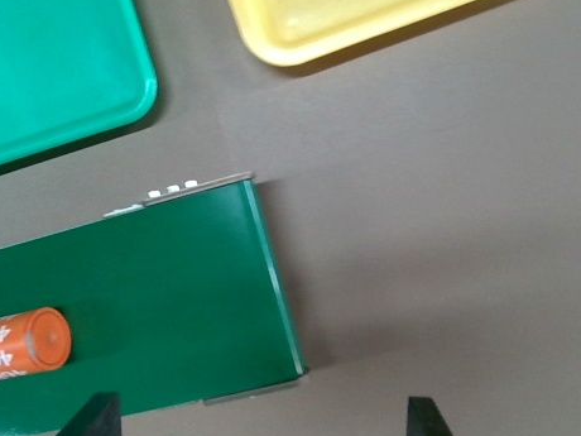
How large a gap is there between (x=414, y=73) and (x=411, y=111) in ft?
0.10

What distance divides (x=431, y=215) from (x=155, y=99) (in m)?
0.25

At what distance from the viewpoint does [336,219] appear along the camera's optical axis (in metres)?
0.41

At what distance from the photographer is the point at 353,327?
41.8 centimetres

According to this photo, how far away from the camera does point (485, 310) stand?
15.89 inches

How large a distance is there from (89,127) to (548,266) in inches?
15.45

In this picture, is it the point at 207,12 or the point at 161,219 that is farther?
the point at 207,12

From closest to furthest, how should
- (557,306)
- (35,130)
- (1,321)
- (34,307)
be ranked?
(1,321) → (34,307) → (557,306) → (35,130)

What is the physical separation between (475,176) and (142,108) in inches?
10.74

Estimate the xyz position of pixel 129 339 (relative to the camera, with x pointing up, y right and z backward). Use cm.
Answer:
(-9.1, -12.1, -36.6)

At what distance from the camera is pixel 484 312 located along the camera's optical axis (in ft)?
1.32

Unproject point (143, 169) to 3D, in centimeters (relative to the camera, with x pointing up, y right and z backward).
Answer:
(4.1, -12.6, -42.4)

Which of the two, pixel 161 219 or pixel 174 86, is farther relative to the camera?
pixel 174 86

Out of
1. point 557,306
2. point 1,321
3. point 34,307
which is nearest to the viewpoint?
point 1,321

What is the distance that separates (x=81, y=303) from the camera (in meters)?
0.37

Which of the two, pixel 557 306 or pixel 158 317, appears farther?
pixel 557 306

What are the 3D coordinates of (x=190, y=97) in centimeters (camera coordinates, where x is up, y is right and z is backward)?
(10.0, -8.4, -41.2)

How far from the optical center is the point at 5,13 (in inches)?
16.54

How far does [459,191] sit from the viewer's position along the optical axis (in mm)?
395

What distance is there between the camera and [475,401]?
0.41 metres

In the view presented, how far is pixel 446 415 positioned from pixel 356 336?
0.10 m

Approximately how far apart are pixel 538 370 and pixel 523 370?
0.01 meters

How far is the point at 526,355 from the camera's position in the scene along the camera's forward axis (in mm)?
404
